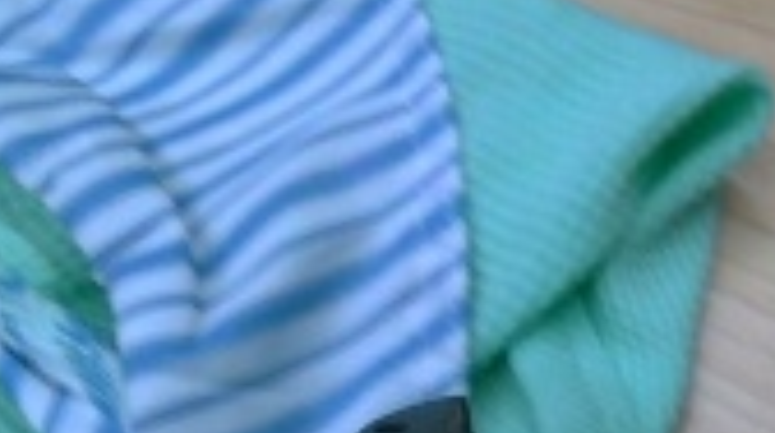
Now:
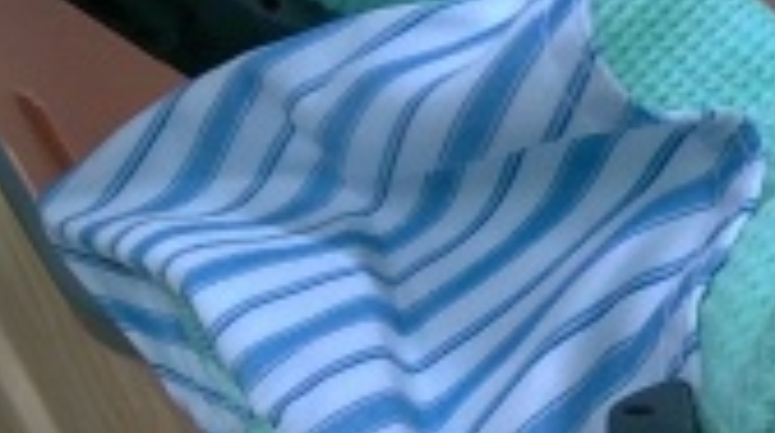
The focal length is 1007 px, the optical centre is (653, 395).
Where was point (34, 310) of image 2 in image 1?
out of view
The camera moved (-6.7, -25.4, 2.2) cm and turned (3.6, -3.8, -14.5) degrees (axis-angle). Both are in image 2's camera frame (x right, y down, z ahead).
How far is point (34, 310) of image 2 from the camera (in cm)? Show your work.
Match in image 1: out of view, so can't triangulate
Depth by eye: about 32.8 cm
